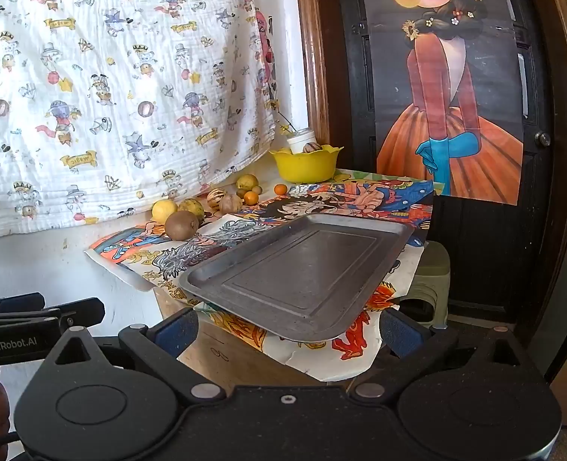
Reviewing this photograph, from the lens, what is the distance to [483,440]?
1.20 inches

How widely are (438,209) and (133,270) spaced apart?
103.9 cm

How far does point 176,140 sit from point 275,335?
483mm

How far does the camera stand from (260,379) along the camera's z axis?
0.445m

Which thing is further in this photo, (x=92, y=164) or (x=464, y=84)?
(x=464, y=84)

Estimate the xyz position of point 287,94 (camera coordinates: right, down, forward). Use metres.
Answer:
(0.011, -0.473, 0.896)

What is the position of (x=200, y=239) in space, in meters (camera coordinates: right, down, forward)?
(-0.139, 0.014, 0.457)

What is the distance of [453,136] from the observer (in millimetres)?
848

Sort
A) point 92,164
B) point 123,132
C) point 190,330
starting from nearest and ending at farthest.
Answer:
point 190,330, point 92,164, point 123,132

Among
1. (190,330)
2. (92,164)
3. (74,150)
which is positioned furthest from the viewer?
(92,164)

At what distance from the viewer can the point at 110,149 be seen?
0.435m

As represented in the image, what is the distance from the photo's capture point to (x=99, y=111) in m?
0.401

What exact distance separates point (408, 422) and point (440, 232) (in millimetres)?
1134

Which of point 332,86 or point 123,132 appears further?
point 332,86

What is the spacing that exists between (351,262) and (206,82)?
0.525m

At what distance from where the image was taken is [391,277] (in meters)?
0.298

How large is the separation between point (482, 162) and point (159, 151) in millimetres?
1030

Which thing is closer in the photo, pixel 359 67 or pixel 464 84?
pixel 464 84

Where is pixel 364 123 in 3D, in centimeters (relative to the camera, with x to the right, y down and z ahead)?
(31.8, -42.6, 101.8)

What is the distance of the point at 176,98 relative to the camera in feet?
1.726

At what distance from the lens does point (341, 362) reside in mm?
195

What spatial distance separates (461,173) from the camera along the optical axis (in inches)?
34.53

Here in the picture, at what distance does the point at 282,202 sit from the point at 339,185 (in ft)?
0.484
